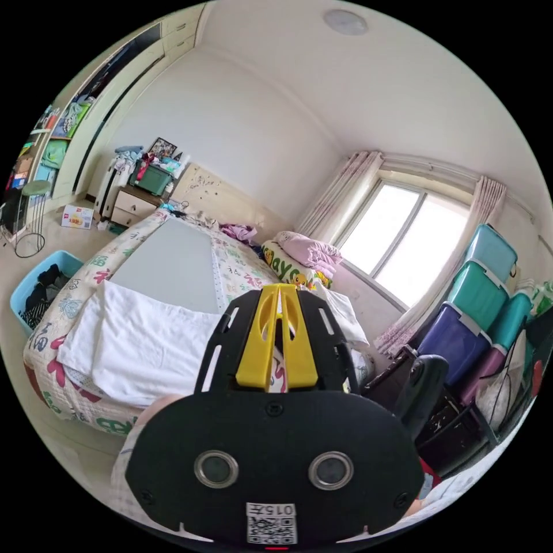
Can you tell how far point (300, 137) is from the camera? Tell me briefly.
Around 6.4 feet.
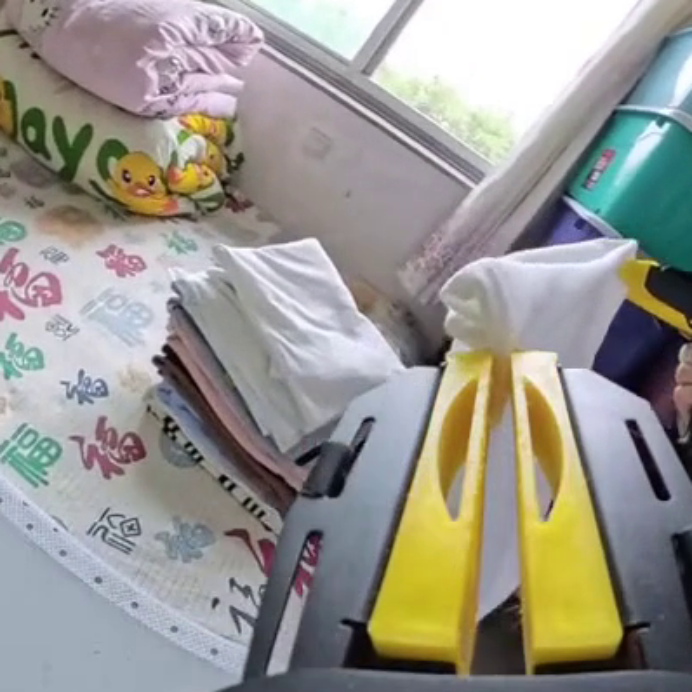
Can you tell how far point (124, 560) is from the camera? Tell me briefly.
Around 2.2 feet.
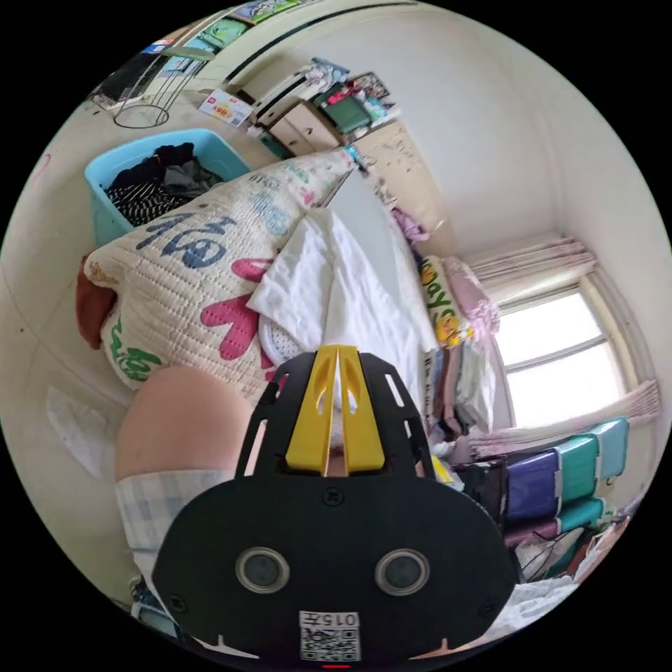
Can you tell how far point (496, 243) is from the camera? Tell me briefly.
Around 6.4 feet.
